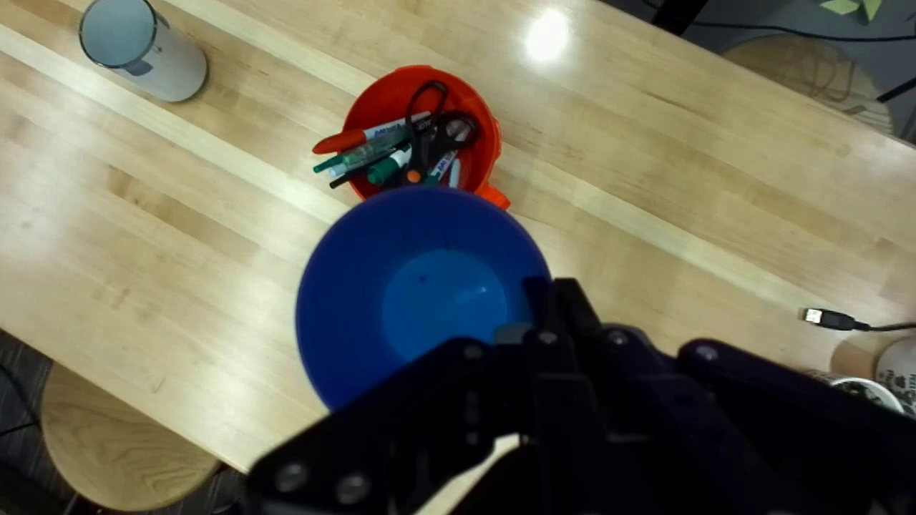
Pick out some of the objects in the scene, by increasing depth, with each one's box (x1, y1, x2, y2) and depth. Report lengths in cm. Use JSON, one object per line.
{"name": "marker", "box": [313, 112, 430, 154], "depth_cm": 45.0}
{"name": "marker", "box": [313, 127, 408, 177], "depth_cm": 45.4}
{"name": "marker", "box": [424, 127, 471, 185], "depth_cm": 45.8}
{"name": "marker", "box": [368, 144, 412, 185], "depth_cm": 45.9}
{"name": "white cylindrical container", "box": [79, 0, 208, 102], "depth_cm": 46.9}
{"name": "red plastic bowl", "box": [343, 65, 510, 210], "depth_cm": 48.5}
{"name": "black scissors", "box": [401, 81, 478, 184], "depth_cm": 48.9}
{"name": "black USB cable", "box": [802, 308, 916, 332], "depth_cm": 49.8}
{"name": "round wooden stool", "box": [723, 34, 893, 134], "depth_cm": 84.9}
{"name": "round wooden stool", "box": [41, 364, 220, 511], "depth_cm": 86.0}

